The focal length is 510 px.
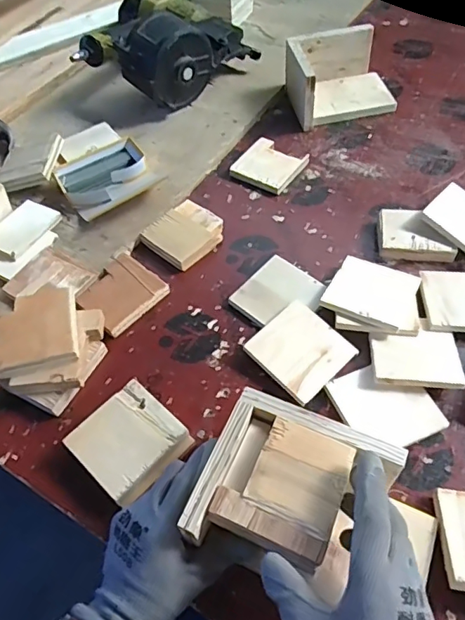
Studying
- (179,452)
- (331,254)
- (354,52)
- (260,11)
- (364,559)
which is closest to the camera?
(364,559)

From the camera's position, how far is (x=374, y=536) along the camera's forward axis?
0.340m

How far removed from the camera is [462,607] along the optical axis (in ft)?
1.398

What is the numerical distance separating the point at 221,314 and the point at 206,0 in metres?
0.655

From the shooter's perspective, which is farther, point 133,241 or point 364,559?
point 133,241

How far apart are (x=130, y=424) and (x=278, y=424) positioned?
0.517 feet

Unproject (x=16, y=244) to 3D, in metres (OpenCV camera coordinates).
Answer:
(-0.278, -0.085, 0.645)

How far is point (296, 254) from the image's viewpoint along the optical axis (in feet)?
2.124

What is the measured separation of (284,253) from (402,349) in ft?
0.632

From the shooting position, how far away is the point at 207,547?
411 mm

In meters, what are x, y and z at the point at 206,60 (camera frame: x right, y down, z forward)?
(-0.041, -0.396, 0.793)

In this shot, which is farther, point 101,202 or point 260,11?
point 260,11

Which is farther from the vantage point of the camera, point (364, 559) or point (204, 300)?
point (204, 300)

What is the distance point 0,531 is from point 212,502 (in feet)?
3.276

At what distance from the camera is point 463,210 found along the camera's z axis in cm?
63.5

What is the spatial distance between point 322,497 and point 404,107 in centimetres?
64.7

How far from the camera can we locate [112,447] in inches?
19.07

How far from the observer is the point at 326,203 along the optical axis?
697mm

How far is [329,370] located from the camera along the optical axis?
54.1 cm

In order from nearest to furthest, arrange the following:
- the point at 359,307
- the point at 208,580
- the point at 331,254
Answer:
1. the point at 208,580
2. the point at 359,307
3. the point at 331,254

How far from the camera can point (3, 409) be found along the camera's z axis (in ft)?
1.805

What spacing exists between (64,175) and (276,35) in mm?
509

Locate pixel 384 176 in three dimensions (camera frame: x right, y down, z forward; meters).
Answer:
(0.216, -0.191, 0.718)
